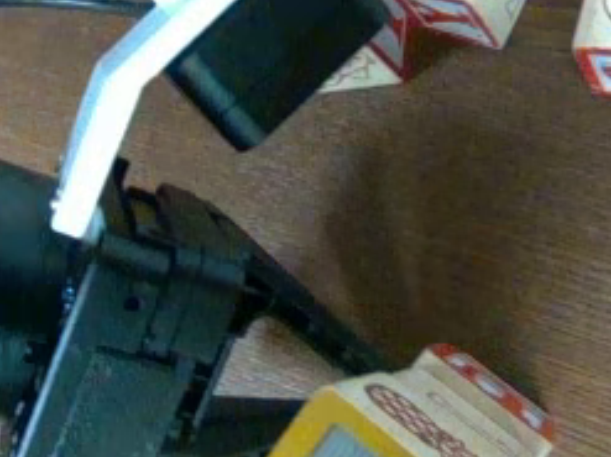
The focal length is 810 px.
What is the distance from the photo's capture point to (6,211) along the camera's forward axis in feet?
0.539

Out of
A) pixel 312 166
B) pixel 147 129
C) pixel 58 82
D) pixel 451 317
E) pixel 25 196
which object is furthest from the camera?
pixel 58 82

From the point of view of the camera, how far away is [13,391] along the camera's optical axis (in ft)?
0.531

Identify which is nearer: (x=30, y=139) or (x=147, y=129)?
(x=147, y=129)

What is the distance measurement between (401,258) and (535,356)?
49 millimetres

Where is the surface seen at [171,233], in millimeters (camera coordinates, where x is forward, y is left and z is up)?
(160, 27, -1)

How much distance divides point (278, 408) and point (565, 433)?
75 mm

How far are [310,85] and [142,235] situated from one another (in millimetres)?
47

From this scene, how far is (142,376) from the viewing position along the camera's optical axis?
148 millimetres

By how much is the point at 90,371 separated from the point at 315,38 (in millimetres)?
78

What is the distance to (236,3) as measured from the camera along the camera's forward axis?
0.511 feet

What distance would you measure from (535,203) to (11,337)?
0.462 feet

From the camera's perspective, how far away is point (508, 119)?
23.3cm

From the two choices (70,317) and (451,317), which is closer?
(70,317)

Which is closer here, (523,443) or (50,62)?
(523,443)

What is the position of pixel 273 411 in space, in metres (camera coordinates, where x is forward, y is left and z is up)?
(0.213, 0.009, -0.049)

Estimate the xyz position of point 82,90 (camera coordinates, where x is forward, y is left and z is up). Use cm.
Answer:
(33.1, 9.1, 5.6)

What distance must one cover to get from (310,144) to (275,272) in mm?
88

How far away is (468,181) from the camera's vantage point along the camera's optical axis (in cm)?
23.4

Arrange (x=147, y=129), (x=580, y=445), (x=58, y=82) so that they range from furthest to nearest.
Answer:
(x=58, y=82), (x=147, y=129), (x=580, y=445)

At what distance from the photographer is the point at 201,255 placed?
15.3cm

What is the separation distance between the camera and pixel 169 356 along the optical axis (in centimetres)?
15.2

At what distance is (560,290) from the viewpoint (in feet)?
0.698
